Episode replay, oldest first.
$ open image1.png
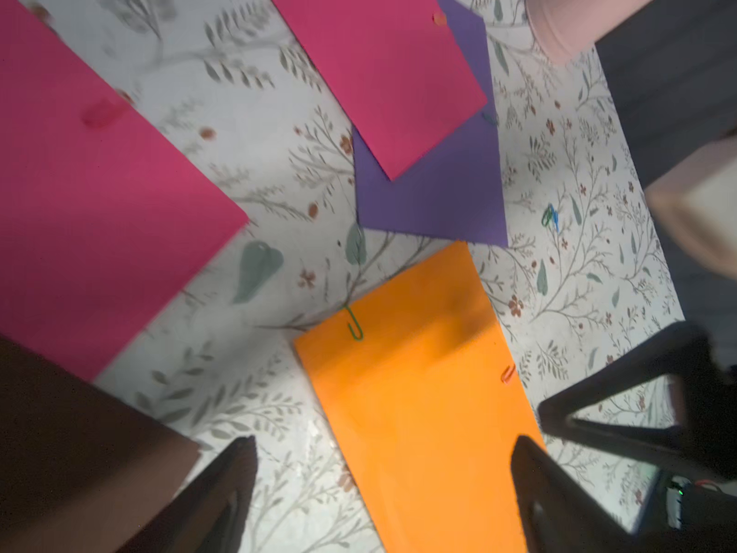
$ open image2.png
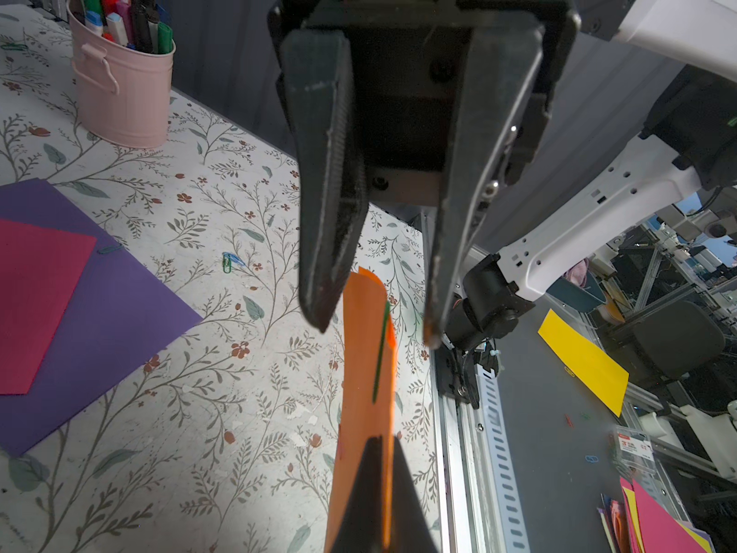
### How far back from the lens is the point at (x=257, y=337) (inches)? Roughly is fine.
Approximately 14 inches.

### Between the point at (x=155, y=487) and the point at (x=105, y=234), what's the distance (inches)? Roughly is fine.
About 9 inches, straight-line.

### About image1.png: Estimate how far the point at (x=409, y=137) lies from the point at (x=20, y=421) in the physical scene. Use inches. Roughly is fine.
Somewhere around 9 inches.

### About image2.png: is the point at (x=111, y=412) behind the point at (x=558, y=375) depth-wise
No

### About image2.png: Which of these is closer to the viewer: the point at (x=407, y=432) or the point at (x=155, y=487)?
Going with the point at (x=155, y=487).

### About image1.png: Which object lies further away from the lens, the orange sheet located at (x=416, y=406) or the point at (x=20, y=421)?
The orange sheet located at (x=416, y=406), I'd say.

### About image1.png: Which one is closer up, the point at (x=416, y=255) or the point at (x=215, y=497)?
The point at (x=215, y=497) is nearer the lens.

